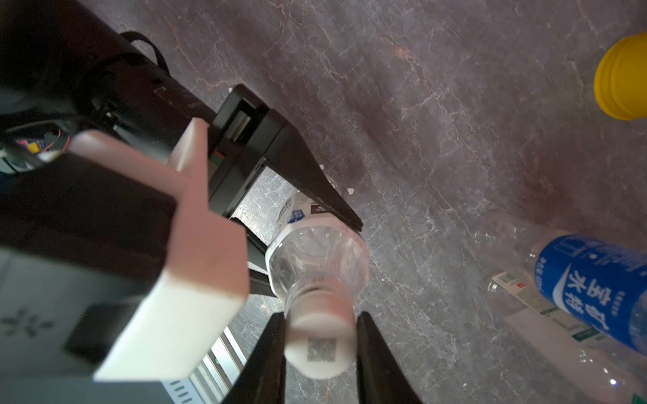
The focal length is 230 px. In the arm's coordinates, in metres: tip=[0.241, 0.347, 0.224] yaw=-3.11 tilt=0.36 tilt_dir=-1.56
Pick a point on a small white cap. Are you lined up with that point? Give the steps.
Small white cap: at (321, 350)
Where the gripper would land: (321, 327)
Error right in the image ≈ 0.000 m
Error up in the image ≈ -0.002 m
Image right, in the arm's axes = (cos(yaw), sin(yaw)) = (cos(-3.11), sin(-3.11)) = (-1.000, -0.032)
Image up, in the arm's axes = (-sin(yaw), cos(yaw)) = (0.032, -1.000)
Move = error right · image right + error up · image up = 0.000 · (-1.000, -0.032) + (-0.002) · (0.032, -1.000) = (0.000, 0.002) m
New position = tip + move = (0.241, 0.347) + (0.000, 0.002) = (0.241, 0.349) m
Distance to move = √(0.000² + 0.002²) = 0.002 m
Lined up (within 0.02 m)? 0.002 < 0.02, so yes
